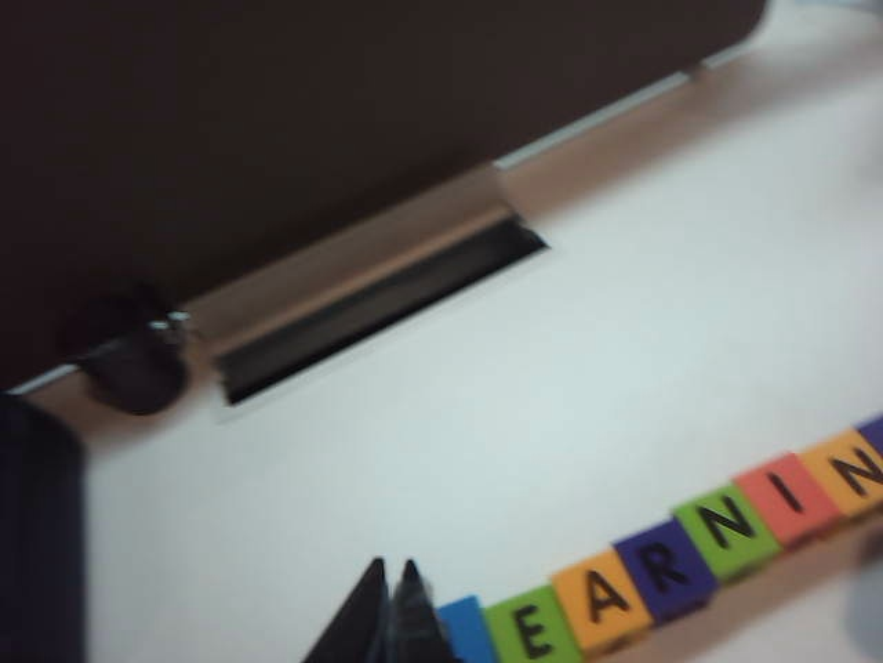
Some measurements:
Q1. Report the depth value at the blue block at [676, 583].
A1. 40.9 cm

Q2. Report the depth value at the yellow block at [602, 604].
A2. 40.8 cm

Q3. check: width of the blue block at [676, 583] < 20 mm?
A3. no

